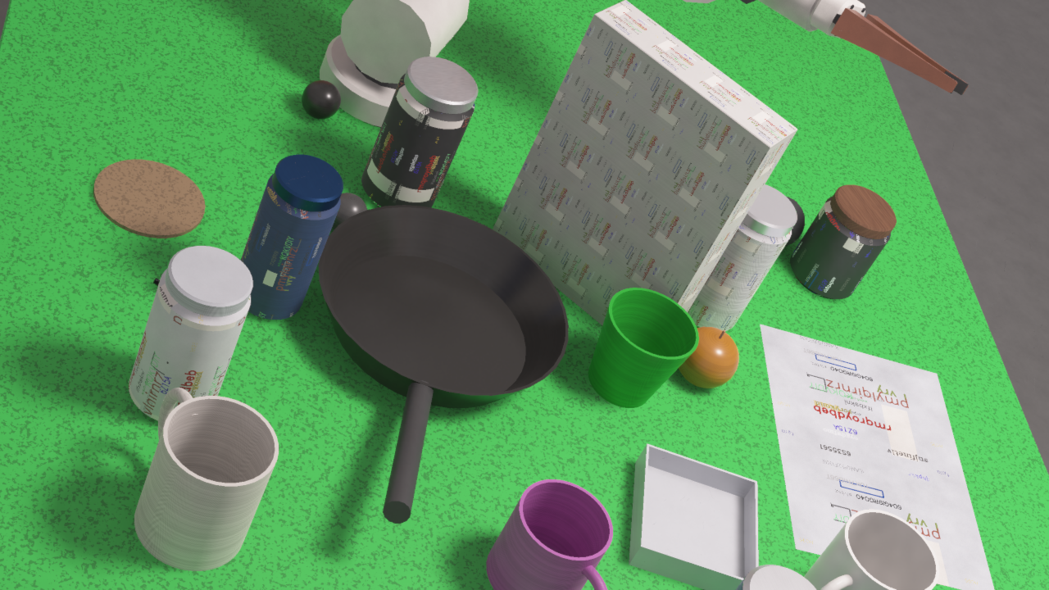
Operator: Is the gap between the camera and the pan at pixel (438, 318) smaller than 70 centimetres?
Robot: no
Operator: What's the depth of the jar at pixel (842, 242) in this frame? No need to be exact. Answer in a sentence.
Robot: The estimated depth of the jar at pixel (842, 242) from the camera is 174 centimetres.
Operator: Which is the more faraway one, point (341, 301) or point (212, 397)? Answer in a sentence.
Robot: Looking at point (341, 301) and point (212, 397), the one further back is point (341, 301).
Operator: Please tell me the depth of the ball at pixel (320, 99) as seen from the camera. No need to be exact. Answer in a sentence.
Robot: From the viewpoint of this photo, the ball at pixel (320, 99) is 167 centimetres away.
